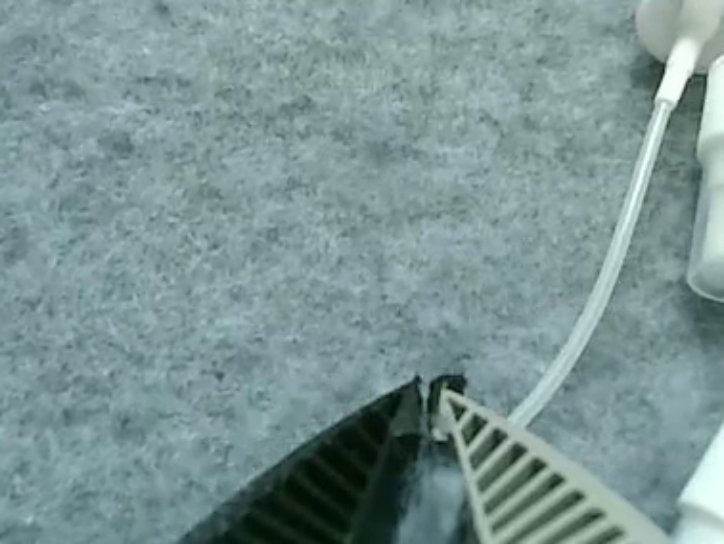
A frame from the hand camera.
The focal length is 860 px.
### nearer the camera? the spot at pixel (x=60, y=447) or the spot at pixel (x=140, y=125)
the spot at pixel (x=60, y=447)

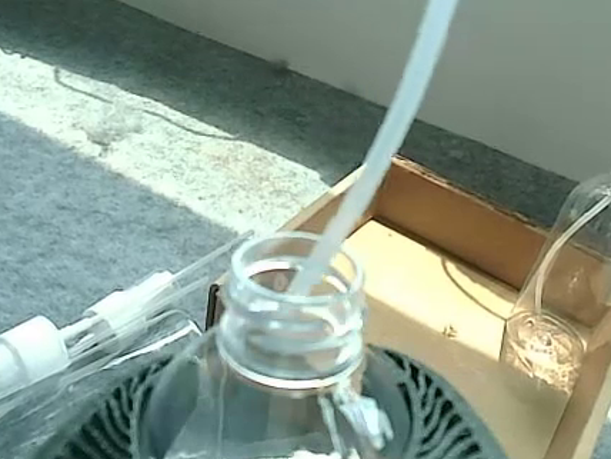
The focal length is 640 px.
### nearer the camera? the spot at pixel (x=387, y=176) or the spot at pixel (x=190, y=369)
the spot at pixel (x=190, y=369)

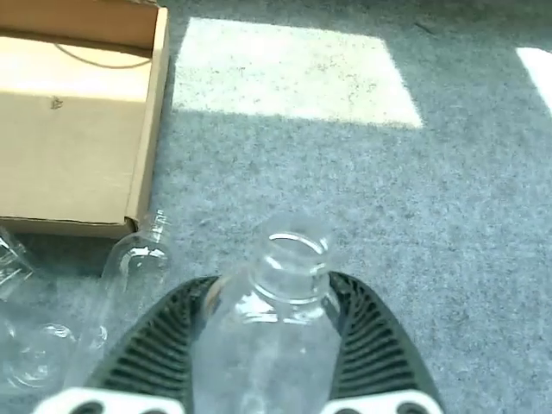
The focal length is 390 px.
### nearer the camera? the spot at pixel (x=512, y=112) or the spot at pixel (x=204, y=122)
the spot at pixel (x=204, y=122)

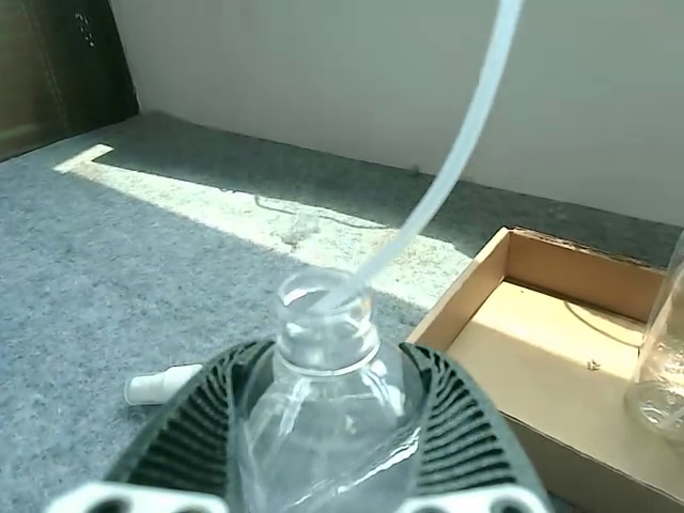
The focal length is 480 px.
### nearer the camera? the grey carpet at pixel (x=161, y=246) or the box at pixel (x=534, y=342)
the box

